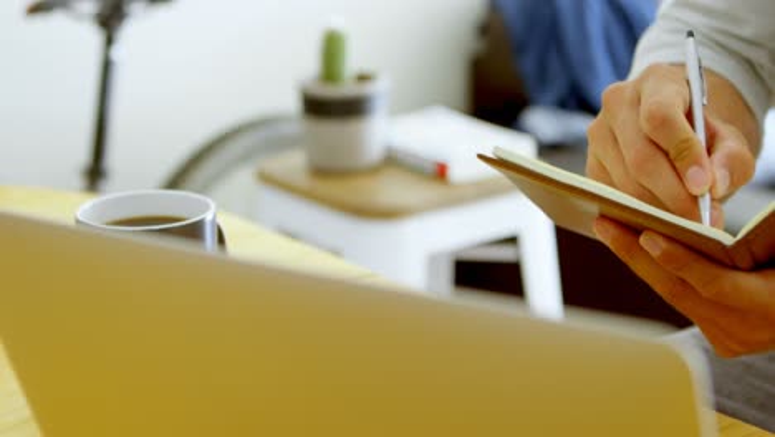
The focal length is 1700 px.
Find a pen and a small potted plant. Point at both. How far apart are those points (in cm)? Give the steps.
Pen: pixel (697, 110), depth ≈ 117.0 cm
Small potted plant: pixel (343, 111), depth ≈ 180.5 cm
Difference across the image ≈ 26.3 cm
Depth difference = 180.5 - 117.0 = 63.5 cm
Distance = √(difference across the image² + depth difference²) = √(26.3² + 63.5²) = 68.7 cm
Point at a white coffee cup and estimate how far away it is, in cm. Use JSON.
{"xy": [156, 216], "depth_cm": 107.0}
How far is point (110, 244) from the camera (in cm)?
82.0
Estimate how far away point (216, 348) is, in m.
0.819
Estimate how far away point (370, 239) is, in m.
1.772
